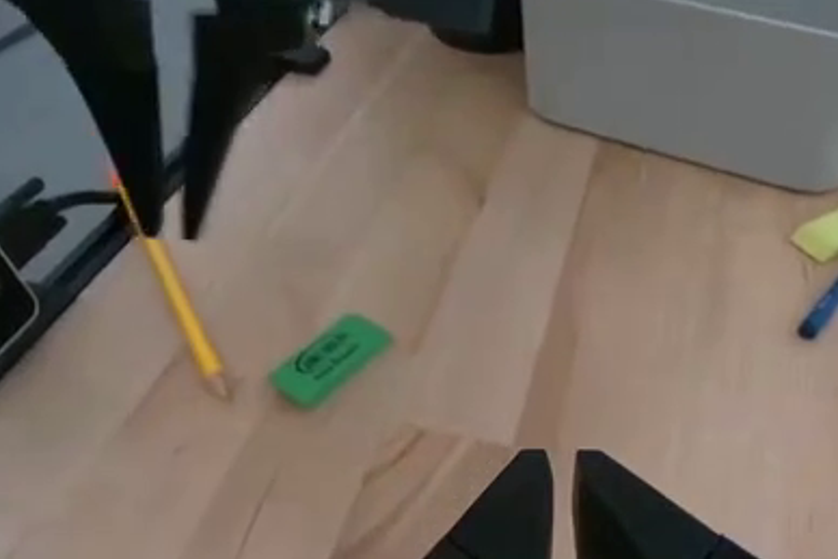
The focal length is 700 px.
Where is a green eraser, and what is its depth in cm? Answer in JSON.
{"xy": [325, 363], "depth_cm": 26.6}
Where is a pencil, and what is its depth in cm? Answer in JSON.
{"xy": [204, 352], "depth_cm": 26.8}
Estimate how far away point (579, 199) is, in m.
0.350
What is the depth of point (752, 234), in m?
0.335
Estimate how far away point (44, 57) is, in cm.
211.2
